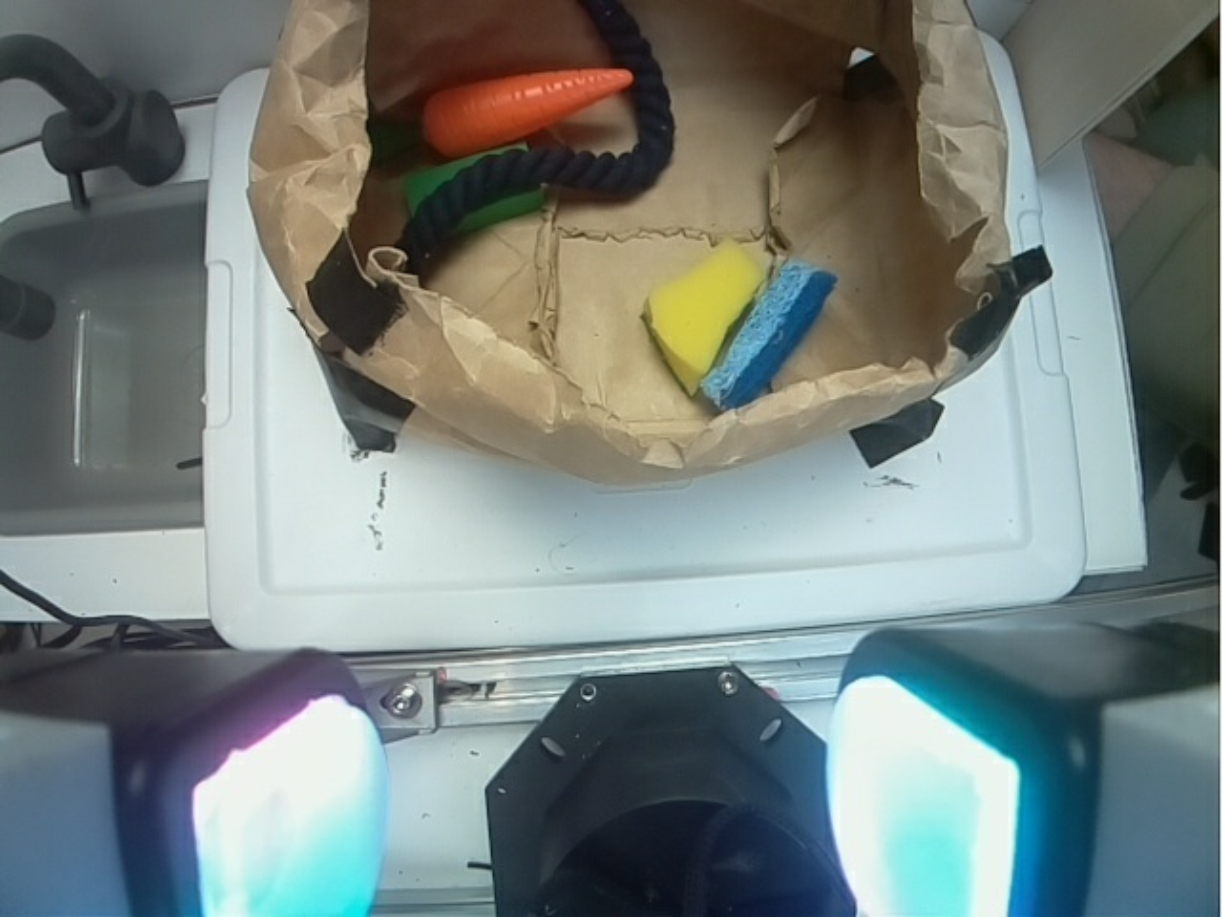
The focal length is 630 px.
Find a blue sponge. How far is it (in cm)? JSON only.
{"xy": [791, 300], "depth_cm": 25.9}
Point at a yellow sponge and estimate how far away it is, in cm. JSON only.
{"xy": [694, 310], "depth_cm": 27.5}
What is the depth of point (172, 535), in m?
0.297
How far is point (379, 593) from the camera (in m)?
0.291
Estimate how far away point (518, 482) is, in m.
0.294
